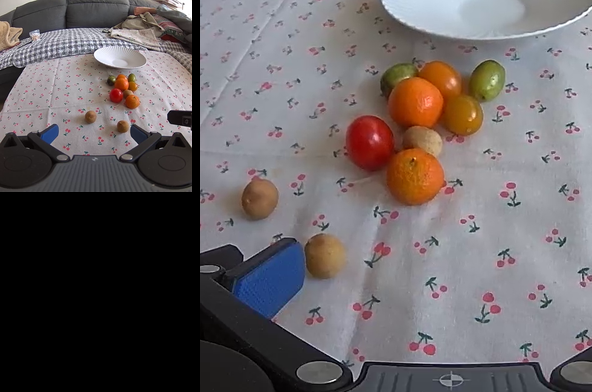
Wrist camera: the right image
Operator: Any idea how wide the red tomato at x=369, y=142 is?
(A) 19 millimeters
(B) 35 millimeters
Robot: B
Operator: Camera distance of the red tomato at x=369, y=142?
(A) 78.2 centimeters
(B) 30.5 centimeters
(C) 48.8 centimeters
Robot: B
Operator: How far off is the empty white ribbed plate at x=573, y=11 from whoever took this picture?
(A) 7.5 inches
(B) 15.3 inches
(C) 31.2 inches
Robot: B
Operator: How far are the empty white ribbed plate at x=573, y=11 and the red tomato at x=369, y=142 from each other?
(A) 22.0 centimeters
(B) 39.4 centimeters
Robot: A
